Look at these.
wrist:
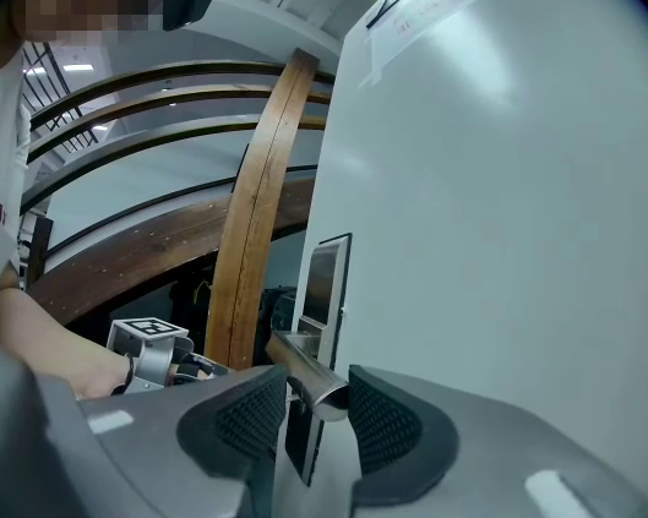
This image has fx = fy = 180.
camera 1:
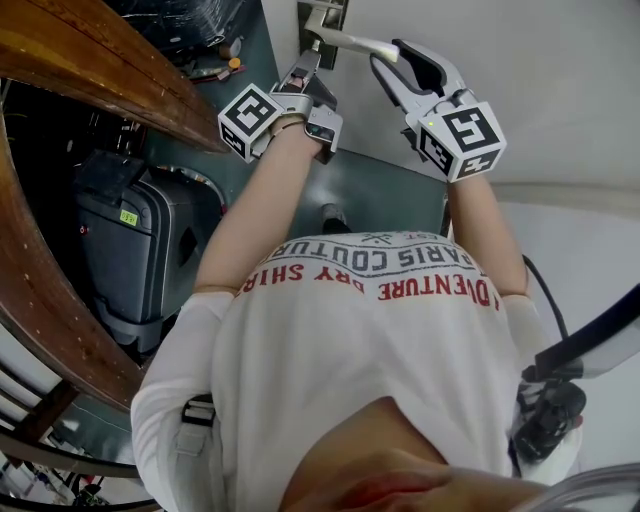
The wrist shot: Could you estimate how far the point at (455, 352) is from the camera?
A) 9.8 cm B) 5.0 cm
A
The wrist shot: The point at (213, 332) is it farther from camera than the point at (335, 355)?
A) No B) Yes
B
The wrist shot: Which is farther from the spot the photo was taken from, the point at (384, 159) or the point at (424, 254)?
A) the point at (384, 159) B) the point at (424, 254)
A
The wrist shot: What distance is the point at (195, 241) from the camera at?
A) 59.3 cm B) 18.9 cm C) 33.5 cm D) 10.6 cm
A
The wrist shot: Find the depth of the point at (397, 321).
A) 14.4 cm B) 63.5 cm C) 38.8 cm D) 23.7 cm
A
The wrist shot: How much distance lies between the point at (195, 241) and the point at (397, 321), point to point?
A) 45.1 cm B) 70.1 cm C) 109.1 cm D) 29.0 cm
B
